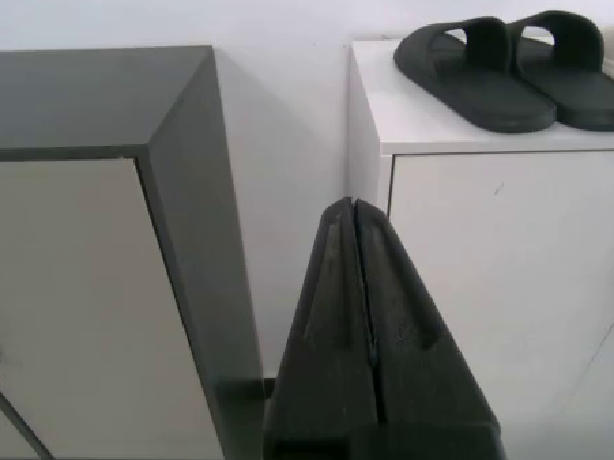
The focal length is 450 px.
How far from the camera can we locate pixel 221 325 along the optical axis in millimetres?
485

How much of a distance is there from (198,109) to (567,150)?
0.998ft

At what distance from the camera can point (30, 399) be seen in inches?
17.93

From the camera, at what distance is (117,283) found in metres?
0.357

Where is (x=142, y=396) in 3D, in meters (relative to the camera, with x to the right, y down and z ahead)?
(-0.167, 0.169, 0.451)

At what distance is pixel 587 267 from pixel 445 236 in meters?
0.121

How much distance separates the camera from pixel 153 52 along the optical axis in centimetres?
46.0

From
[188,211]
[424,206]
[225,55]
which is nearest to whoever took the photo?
[424,206]

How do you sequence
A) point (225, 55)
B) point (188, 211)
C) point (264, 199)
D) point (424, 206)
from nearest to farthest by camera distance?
point (424, 206) → point (188, 211) → point (225, 55) → point (264, 199)

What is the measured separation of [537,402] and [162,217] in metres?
0.416

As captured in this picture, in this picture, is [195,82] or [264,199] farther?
[264,199]

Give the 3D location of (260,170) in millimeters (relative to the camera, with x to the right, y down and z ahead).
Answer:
(-58, -75, 564)

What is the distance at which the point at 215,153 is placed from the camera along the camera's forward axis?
0.481m

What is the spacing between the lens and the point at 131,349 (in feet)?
1.327

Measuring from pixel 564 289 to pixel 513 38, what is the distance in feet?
0.656

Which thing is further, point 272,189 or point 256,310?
point 256,310

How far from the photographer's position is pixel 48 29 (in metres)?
0.471

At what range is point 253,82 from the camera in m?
0.499

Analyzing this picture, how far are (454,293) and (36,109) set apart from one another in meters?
0.359

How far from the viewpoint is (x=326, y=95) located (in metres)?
0.505

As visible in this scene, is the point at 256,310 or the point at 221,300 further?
the point at 256,310

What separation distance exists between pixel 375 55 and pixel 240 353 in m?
0.397

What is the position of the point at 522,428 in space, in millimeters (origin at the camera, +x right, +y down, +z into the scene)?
(241, 223, 488)
